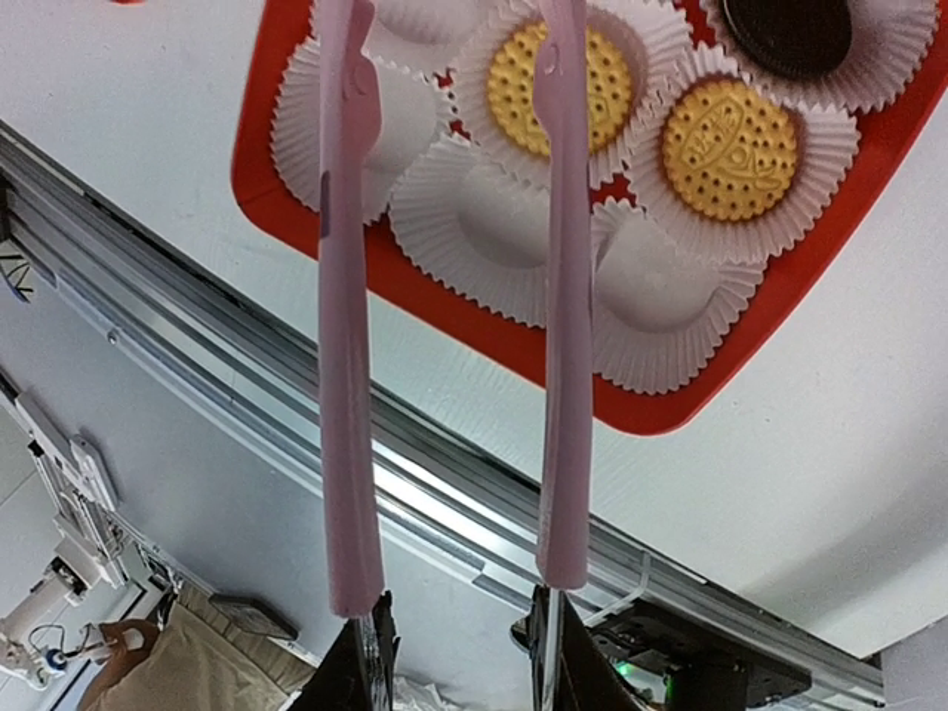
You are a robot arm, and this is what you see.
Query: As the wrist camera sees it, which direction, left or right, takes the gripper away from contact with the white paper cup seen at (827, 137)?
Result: left
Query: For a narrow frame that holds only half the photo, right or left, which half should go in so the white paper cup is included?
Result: right
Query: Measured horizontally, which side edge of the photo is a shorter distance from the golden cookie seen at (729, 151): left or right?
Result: right
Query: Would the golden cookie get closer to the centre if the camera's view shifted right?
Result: yes
